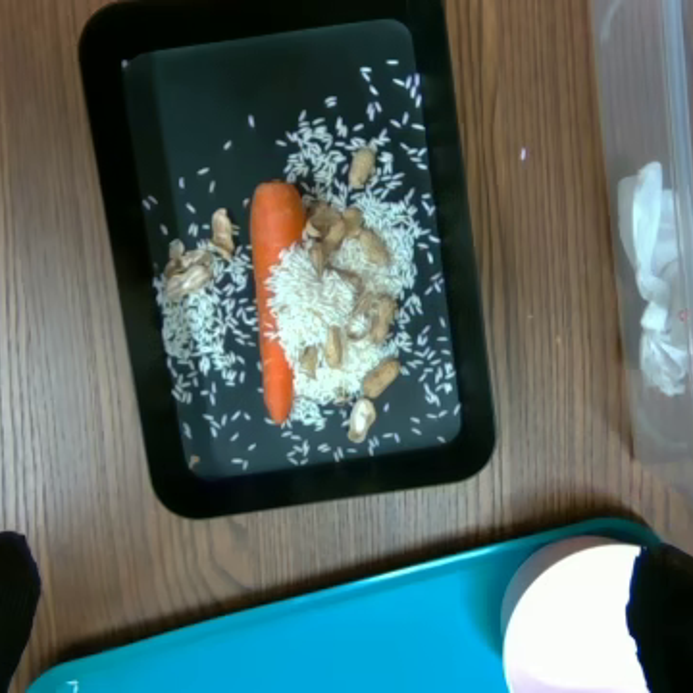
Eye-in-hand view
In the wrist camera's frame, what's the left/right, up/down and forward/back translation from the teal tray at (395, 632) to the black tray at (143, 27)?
14.3 cm left, 35.1 cm up, 3.7 cm back.
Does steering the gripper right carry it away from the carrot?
Yes.
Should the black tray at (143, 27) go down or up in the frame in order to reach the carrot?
Down.
